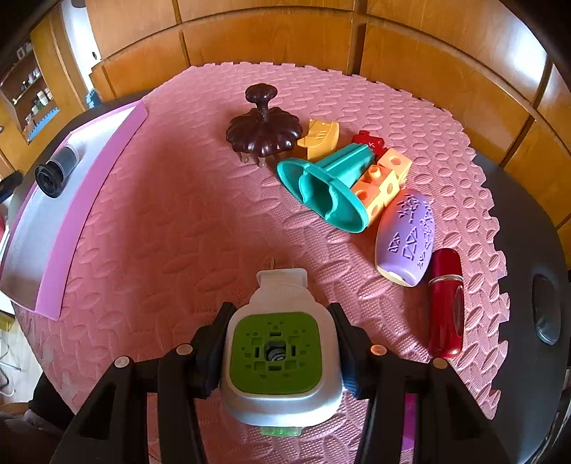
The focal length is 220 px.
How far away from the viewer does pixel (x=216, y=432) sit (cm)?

9.2

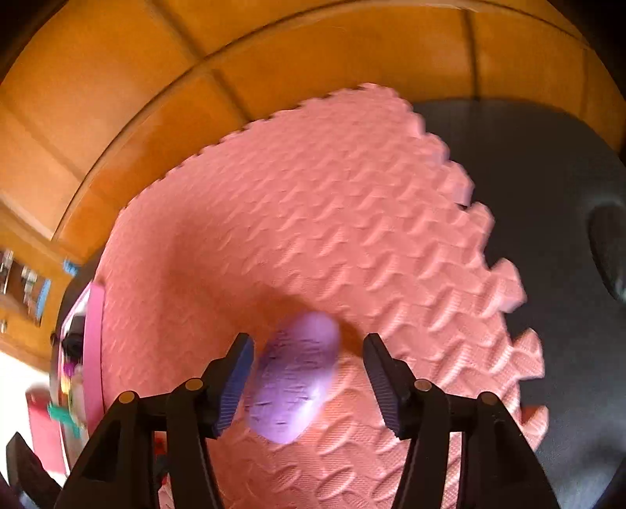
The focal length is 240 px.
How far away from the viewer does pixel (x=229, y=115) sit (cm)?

29.9

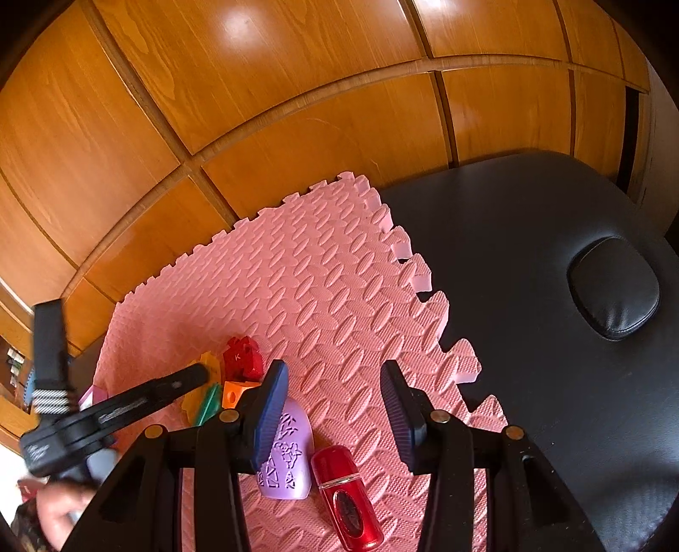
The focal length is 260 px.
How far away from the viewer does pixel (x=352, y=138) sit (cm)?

32.9

